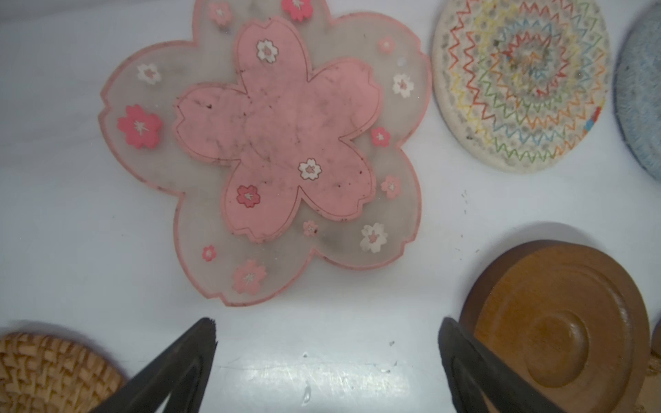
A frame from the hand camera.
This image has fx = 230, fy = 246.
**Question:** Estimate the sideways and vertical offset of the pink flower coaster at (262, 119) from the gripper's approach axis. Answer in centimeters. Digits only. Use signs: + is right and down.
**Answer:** (-2.9, -7.0)

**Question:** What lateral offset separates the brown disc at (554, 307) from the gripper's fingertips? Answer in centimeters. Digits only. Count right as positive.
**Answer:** 12.2

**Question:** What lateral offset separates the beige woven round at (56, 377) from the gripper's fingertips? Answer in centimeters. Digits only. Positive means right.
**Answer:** -11.5

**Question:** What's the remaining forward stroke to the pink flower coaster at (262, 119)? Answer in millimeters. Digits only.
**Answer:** 54

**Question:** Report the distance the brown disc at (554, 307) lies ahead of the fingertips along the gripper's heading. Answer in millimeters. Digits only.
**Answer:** 24

